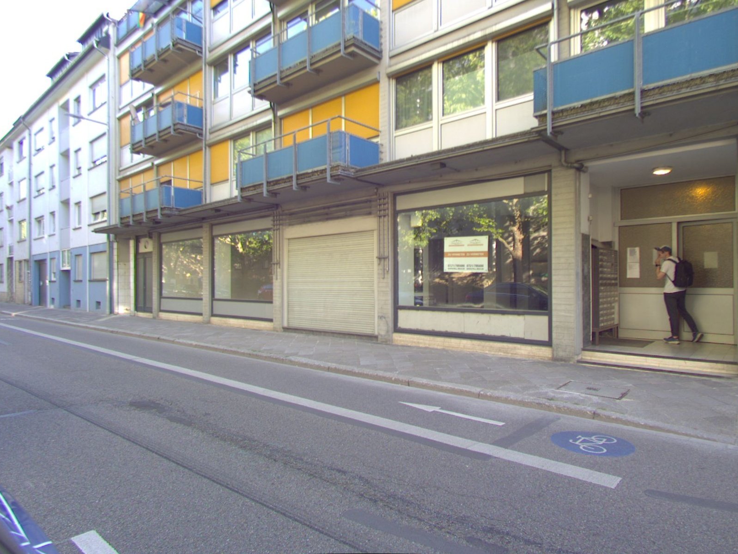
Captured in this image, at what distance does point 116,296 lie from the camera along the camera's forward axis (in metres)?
21.0

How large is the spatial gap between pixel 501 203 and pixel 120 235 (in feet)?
59.4

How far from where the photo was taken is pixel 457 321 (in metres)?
9.38

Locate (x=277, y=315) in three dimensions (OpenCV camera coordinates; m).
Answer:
(-2.60, 1.05, 13.13)

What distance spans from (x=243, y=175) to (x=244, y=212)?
2.55m

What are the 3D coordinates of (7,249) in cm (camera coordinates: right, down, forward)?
(-2876, -217, 3666)

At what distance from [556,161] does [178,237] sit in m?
14.0

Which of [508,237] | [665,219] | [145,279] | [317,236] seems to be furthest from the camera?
[145,279]

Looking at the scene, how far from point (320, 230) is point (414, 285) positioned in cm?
298

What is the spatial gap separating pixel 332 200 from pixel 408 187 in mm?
2390

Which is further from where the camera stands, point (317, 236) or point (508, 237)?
point (508, 237)

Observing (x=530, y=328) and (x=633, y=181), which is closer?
(x=530, y=328)

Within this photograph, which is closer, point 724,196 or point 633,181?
point 724,196

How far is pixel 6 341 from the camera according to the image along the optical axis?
1313cm

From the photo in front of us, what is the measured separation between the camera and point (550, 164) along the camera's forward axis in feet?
26.4

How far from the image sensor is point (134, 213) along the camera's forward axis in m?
16.5

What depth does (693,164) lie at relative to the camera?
7895 millimetres

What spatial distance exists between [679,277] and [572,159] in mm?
3017

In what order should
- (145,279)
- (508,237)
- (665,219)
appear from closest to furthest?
(665,219) → (508,237) → (145,279)

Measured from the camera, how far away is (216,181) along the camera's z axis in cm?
1553

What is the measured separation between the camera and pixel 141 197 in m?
16.0

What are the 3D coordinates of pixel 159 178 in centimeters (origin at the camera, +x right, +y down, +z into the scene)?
(-839, -381, 1843)

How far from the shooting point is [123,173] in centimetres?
2081
